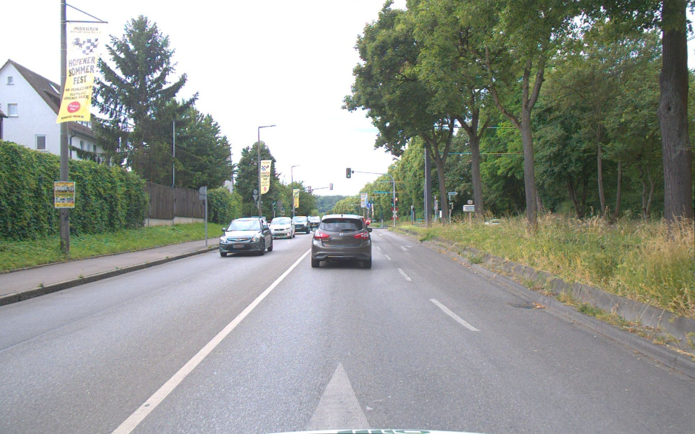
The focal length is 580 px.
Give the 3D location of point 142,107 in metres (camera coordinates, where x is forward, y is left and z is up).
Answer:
(41.15, 14.86, 7.13)

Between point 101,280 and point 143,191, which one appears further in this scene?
point 143,191

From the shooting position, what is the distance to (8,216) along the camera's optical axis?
19299 mm

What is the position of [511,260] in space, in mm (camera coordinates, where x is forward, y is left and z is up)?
(15198, -4123, -1155)

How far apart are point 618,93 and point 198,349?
35.6m

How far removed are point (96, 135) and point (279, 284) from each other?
120 ft

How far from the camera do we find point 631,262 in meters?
9.56

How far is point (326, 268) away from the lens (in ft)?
55.2

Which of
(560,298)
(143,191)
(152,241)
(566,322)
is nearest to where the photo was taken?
(566,322)

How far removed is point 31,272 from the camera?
52.7ft

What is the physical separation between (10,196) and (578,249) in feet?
58.6

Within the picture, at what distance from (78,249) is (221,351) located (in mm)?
17371

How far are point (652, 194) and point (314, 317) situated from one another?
3644 centimetres

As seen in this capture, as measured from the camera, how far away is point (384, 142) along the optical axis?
3498 centimetres

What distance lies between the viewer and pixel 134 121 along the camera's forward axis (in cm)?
4026

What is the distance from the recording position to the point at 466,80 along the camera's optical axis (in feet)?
67.0

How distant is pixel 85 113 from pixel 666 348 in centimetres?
1818

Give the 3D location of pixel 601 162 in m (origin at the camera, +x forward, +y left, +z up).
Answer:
(43.40, -18.46, 3.61)

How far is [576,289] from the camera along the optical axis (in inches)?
382

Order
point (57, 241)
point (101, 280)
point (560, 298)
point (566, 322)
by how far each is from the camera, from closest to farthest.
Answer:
point (566, 322) < point (560, 298) < point (101, 280) < point (57, 241)

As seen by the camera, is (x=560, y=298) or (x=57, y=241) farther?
(x=57, y=241)

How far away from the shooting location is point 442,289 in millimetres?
12200

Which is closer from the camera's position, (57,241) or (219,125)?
(57,241)
